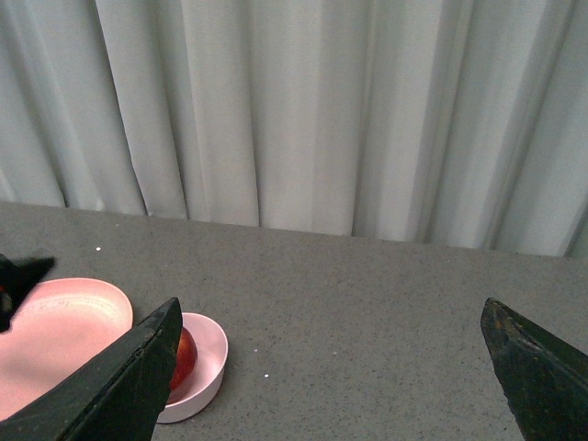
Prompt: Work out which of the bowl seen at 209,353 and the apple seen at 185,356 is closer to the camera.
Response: The apple is closer to the camera.

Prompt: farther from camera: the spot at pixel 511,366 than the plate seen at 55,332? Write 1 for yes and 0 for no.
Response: 0

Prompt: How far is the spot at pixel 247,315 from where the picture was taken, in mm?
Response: The depth is 502 mm.

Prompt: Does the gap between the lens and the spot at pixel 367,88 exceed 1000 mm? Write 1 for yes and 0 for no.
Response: 0

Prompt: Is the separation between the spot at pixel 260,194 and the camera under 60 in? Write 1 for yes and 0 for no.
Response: 1

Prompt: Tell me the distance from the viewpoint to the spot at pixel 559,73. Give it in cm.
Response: Around 54.5 cm.

